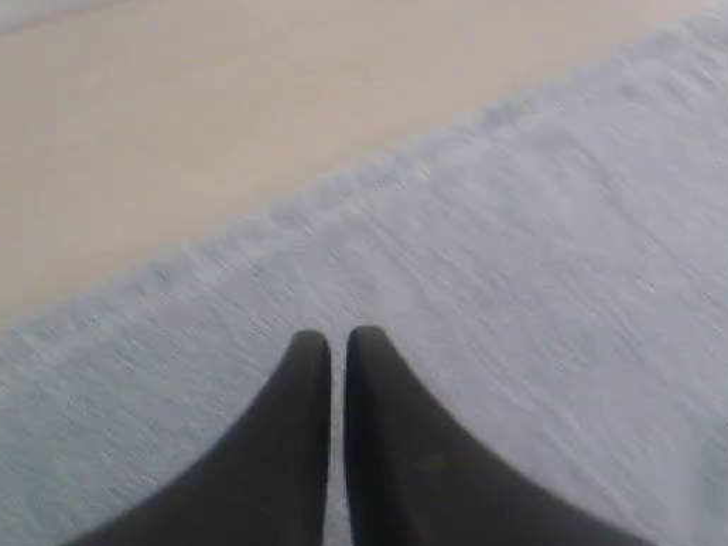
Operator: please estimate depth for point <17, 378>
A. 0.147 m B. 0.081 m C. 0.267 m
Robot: C
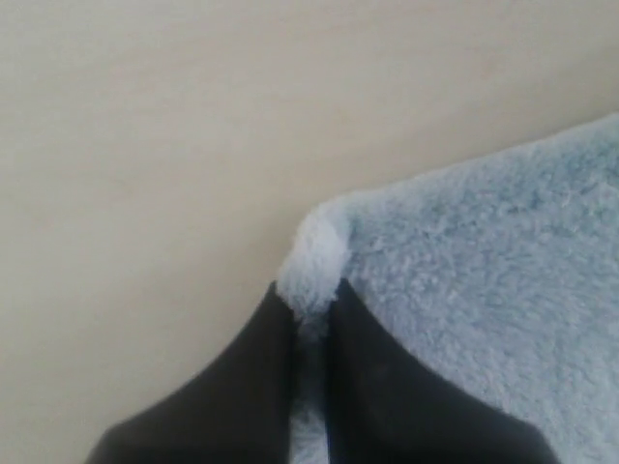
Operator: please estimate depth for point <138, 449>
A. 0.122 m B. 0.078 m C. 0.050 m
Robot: C
